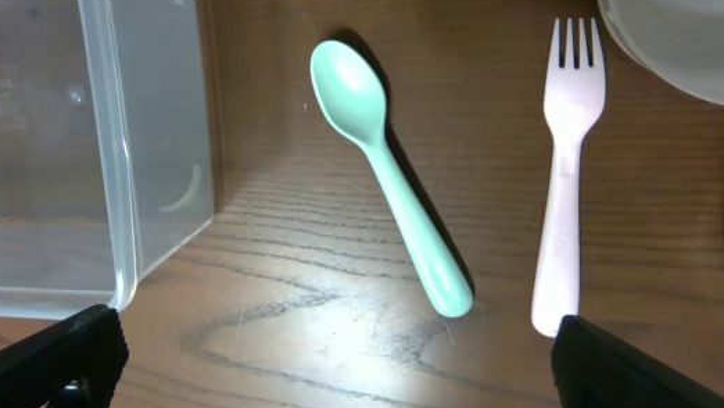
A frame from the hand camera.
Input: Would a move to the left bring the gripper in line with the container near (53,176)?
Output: Yep.
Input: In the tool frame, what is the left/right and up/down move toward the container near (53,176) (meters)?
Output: Aligning the claw with the container near (53,176) in the gripper's own frame takes 0.181 meters left and 0.045 meters down.
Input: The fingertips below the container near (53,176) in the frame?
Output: Yep.
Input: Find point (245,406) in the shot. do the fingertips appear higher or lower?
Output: In the shot, the fingertips appear higher than point (245,406).
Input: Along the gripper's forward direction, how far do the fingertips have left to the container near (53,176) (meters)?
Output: Along the gripper's pointing direction, the container near (53,176) lies ahead of the fingertips by 0.191 meters.
